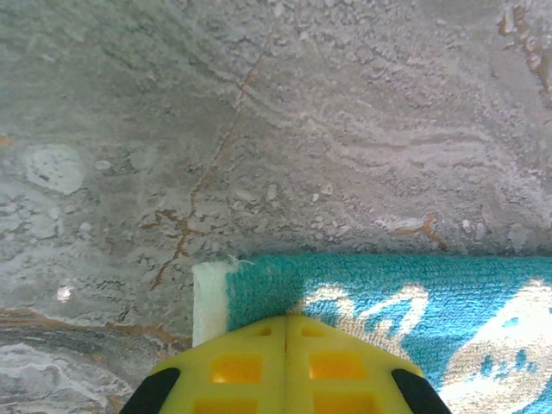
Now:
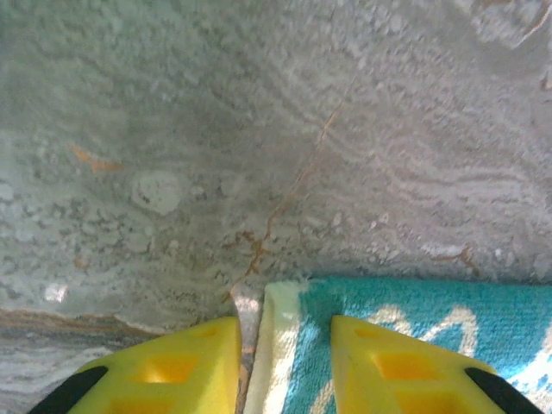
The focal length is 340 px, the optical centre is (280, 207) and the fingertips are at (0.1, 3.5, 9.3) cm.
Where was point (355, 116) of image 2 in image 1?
[278, 72]
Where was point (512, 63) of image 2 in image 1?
[461, 3]
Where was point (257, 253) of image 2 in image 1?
[183, 233]
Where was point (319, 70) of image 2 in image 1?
[228, 19]
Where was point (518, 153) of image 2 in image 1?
[479, 110]
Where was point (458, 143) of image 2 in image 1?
[406, 100]
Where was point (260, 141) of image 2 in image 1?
[169, 105]
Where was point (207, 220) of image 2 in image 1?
[119, 198]
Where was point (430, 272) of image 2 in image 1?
[389, 248]
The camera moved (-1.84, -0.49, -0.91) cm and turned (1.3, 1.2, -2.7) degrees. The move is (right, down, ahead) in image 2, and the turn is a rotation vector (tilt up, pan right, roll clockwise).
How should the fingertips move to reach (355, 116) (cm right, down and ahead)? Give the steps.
Match in image 1: (278, 72)
Lens distortion: small
Without the rotation = (278, 72) rotated by (-1.3, -1.2, 2.7) degrees = (277, 81)
Shift in x = 277 - 355 = -78 px
Pixels from centre = 277 - 280 = -3 px
Depth = (focal length × move right - pixels from centre × move ahead) / shift = (340 × (-1.84) - (-3) × (-0.91)) / (-78) = (-625.6 - 2.73) / (-78) = -628.33 / (-78) = 8.1 cm
Right of the camera = (x - centre x) × depth / focal length = (355 - 280) × 8.1 / 340 = 1.8 cm
Down from the camera = (y - centre y) × depth / focal length = (116 - 207) × 8.1 / 340 = -2.2 cm
From the fingertips = (right, down, depth) - fingertips = (1.8, -2.2, 8.1) - (0.1, 3.5, 9.3) = (1.7, -5.7, -1.2) cm
Between the fingers? no
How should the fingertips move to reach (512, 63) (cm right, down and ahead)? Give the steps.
Match in image 1: (461, 3)
Lens distortion: small
Without the rotation = (461, 3) rotated by (-1.3, -1.2, 2.7) degrees = (459, 24)
Shift in x = 459 - 512 = -53 px
Pixels from centre = 459 - 280 = 179 px
Depth = (focal length × move right - pixels from centre × move ahead) / shift = (340 × (-1.84) - 179 × (-0.91)) / (-53) = (-625.6 - (-162.89)) / (-53) = -462.71 / (-53) = 8.7 cm
Right of the camera ≈ 6.1 cm
Down from the camera ≈ -3.8 cm
From the fingertips = (right, down, depth) - fingertips = (6.1, -3.8, 8.7) - (0.1, 3.5, 9.3) = (6.0, -7.3, -0.6) cm
Between the fingers? no
